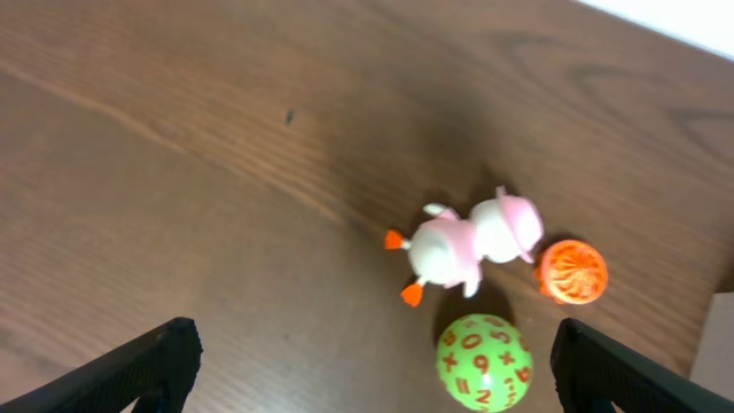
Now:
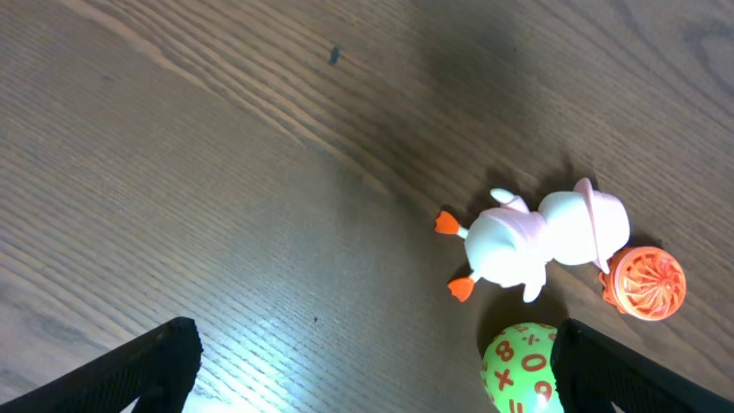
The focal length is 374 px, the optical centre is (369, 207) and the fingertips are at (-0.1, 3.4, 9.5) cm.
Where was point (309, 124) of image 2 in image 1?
[271, 172]
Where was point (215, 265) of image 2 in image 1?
[195, 298]
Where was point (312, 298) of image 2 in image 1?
[282, 318]
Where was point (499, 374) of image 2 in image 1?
[446, 358]
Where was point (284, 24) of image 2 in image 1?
[248, 99]
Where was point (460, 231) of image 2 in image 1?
[404, 244]
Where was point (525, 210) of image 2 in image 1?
[455, 218]
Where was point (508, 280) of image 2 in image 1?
[449, 280]
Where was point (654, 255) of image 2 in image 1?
[573, 246]
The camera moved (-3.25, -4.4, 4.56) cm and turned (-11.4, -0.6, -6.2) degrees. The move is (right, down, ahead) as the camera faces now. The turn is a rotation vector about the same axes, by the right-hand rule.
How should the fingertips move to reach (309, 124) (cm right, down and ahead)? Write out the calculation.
Match in image 1: (271, 172)
Lens distortion: small
Without the rotation = (271, 172) rotated by (11.4, 0.6, 6.2) degrees = (280, 84)
Parallax in y = 84 - 124 = -40 px
Pixels from centre = 84 - 207 = -123 px
Depth = (focal length * move down - pixels from centre * move ahead) / parallax = (374 * (-4.4) - (-123) * 4.56) / (-40) = (-1645.6 - (-560.88)) / (-40) = -1084.72 / (-40) = 27.1 cm
Right of the camera = (x - centre x) * depth / focal length = (309 - 369) * 27.1 / 374 = -4.3 cm
Down from the camera = (y - centre y) * depth / focal length = (124 - 207) * 27.1 / 374 = -6.0 cm
From the fingertips = (right, down, depth) - fingertips = (-4.3, -6.0, 27.1) - (-0.1, 3.4, 9.5) = (-4.2, -9.4, 17.6) cm
Is that point where the fingertips would close? no
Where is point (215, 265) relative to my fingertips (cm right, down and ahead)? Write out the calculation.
Match in image 1: (195, 298)
Lens distortion: small
Without the rotation = (195, 298) rotated by (11.4, 0.6, 6.2) degrees = (199, 203)
Parallax in y = 203 - 265 = -62 px
Pixels from centre = 203 - 207 = -4 px
Depth = (focal length * move down - pixels from centre * move ahead) / parallax = (374 * (-4.4) - (-4) * 4.56) / (-62) = (-1645.6 - (-18.24)) / (-62) = -1627.36 / (-62) = 26.2 cm
Right of the camera = (x - centre x) * depth / focal length = (215 - 369) * 26.2 / 374 = -10.8 cm
Down from the camera = (y - centre y) * depth / focal length = (265 - 207) * 26.2 / 374 = 4.1 cm
From the fingertips = (right, down, depth) - fingertips = (-10.8, 4.1, 26.2) - (-0.1, 3.4, 9.5) = (-10.7, 0.7, 16.7) cm
Is that point where the fingertips would close? no
